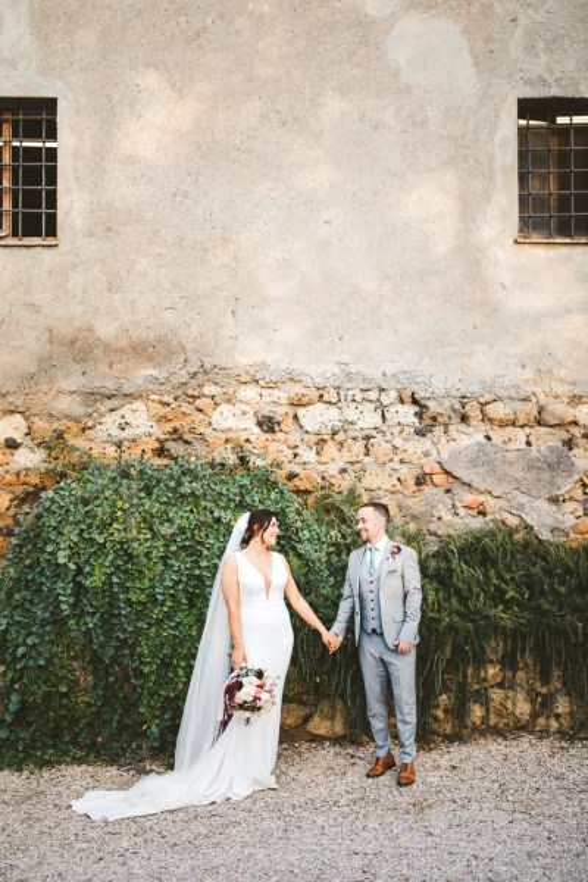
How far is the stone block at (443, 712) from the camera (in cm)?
570.3
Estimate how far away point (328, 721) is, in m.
5.660
